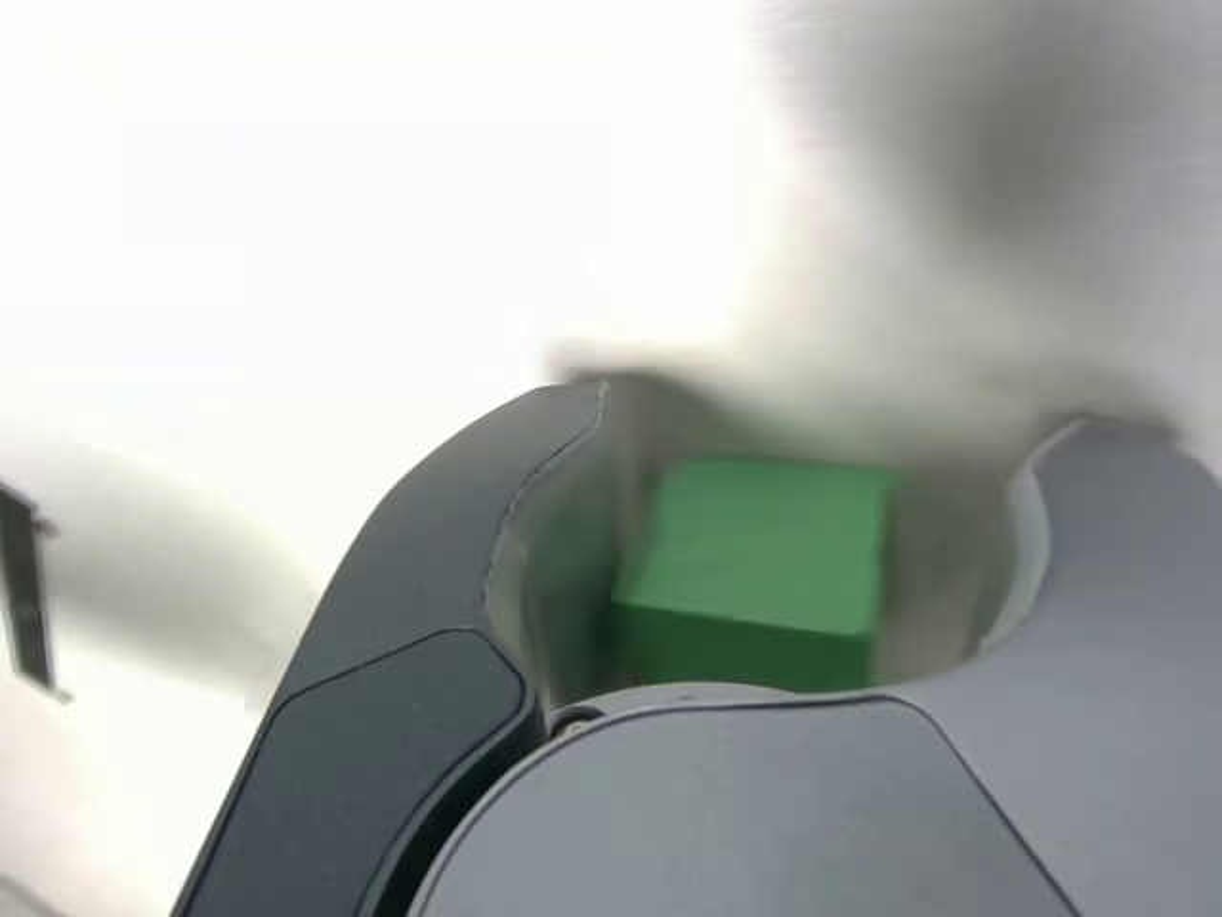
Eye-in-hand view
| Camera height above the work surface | 0.118 metres |
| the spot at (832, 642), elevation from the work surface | 0.042 metres |
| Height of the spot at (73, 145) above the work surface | 0.000 metres |
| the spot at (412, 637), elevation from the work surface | 0.077 metres |
